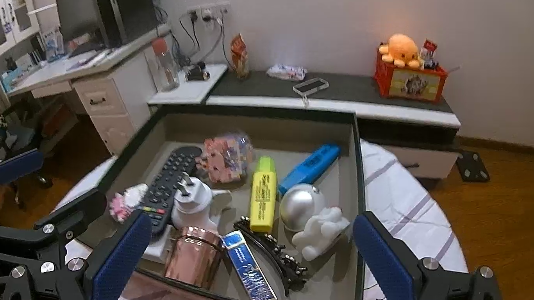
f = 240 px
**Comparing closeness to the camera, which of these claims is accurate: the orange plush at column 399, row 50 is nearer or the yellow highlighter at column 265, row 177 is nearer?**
The yellow highlighter is nearer

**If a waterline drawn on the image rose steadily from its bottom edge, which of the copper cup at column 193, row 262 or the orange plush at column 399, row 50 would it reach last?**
The orange plush

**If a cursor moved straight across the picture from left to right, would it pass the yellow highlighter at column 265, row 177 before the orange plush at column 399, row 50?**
Yes

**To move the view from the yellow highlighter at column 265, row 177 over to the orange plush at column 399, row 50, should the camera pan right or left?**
Right

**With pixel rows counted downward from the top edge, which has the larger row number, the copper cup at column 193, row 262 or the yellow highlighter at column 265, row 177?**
The copper cup

